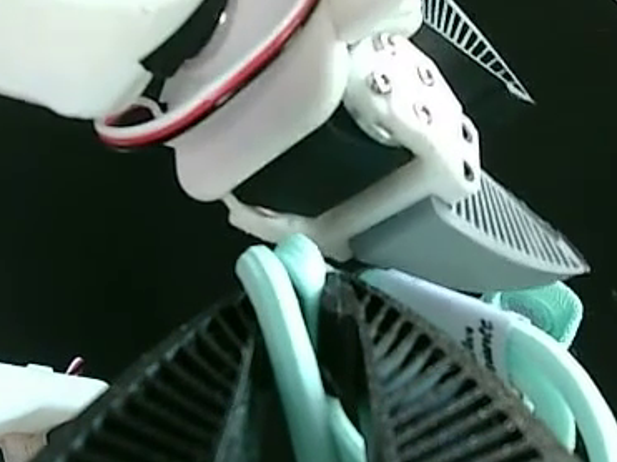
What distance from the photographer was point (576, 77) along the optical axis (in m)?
0.576

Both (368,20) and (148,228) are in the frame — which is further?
(148,228)

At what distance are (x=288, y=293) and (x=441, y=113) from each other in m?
0.050

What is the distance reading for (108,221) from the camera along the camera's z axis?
0.490 meters

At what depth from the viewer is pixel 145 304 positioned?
1.499 feet

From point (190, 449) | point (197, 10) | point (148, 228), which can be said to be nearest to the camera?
point (190, 449)

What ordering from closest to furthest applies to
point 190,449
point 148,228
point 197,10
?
point 190,449
point 197,10
point 148,228

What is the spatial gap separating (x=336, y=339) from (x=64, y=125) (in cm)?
46.2

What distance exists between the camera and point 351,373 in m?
0.113

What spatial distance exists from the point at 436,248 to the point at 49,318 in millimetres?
348

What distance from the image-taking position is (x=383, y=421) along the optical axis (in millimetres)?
93

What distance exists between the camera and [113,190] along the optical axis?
0.504 m

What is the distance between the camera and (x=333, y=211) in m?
0.157

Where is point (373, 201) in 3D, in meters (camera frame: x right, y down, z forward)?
(0.013, -0.006, 0.149)

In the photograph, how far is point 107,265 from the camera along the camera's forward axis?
0.472 m

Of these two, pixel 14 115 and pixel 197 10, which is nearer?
pixel 197 10

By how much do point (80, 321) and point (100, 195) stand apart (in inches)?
3.62

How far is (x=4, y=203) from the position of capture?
49.7cm

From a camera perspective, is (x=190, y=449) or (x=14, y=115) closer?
(x=190, y=449)

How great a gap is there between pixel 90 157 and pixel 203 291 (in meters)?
0.134

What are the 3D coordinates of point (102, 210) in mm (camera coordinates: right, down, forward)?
(-132, -14, 495)

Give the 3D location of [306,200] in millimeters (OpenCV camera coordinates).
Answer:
(0, -6, 153)
